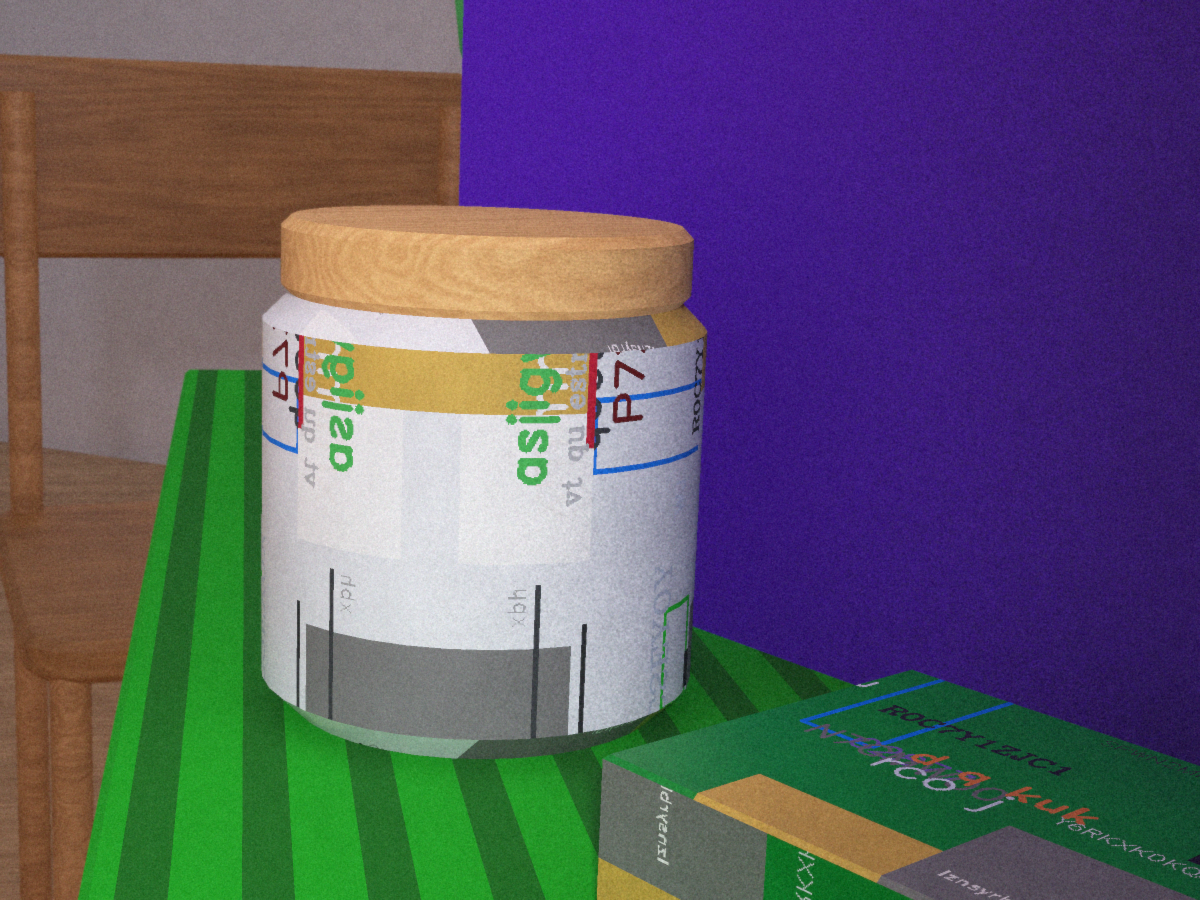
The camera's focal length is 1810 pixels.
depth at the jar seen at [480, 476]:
321 mm
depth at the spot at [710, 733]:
277 mm
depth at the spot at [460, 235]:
318 mm
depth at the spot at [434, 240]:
318 mm
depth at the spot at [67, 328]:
3983 mm
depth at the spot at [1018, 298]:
347 mm
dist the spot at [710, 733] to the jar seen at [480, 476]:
70 mm
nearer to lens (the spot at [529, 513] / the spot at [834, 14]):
The spot at [529, 513]
